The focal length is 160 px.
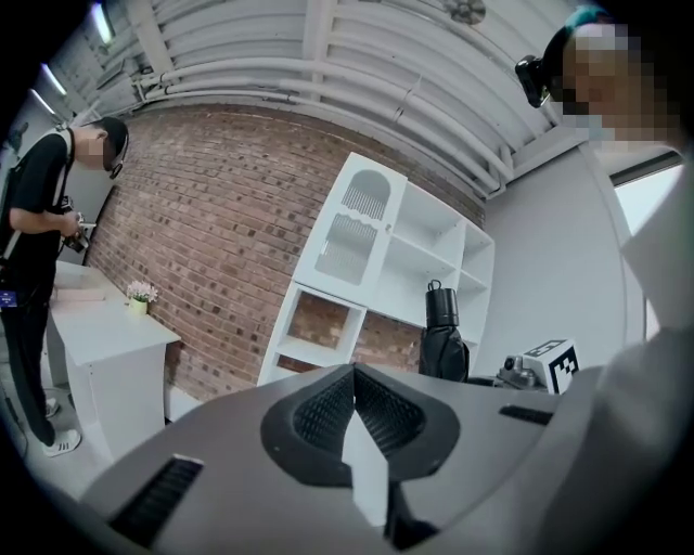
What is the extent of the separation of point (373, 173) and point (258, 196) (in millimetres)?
674

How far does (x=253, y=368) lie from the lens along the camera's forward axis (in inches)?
29.34

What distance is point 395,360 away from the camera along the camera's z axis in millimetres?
929

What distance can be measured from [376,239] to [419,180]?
2.954 feet

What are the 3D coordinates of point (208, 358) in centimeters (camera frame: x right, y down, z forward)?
(-77.6, 44.7, 69.0)

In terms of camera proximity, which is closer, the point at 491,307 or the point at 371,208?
the point at 371,208

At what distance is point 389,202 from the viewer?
2.154 ft

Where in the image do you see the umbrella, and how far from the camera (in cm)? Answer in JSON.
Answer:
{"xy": [440, 343], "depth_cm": 16.5}

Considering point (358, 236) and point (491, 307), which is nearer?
point (358, 236)

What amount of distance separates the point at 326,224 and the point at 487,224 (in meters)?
1.538

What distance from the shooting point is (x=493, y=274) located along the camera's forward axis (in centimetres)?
104.2

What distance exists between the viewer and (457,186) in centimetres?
122.5

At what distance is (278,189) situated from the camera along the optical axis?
0.874m

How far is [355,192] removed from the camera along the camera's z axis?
0.634 m

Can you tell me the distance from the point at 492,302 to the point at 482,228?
2.336ft

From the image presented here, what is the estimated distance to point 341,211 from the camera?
610mm

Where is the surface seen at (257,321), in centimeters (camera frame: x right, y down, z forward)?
(-47.9, 22.9, 78.3)

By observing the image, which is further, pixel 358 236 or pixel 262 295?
pixel 262 295
